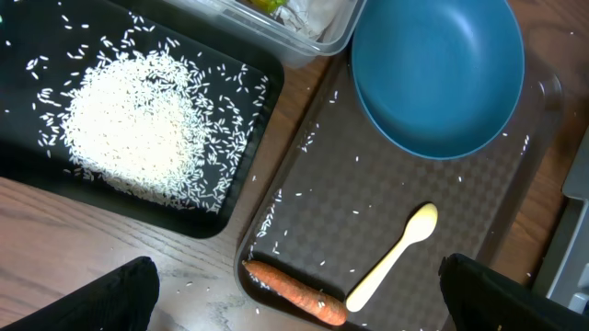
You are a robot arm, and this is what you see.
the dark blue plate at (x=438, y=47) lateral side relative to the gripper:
right
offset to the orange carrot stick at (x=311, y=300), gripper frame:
right 0.02 m / down 0.20 m / forward 0.16 m
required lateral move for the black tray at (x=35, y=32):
left
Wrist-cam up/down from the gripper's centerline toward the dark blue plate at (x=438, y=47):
up
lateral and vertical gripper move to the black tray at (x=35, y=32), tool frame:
left 0.24 m / up 0.06 m
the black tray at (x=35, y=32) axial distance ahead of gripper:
0.23 m
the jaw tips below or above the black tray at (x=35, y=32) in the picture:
below
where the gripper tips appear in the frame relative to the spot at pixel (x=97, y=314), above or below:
above
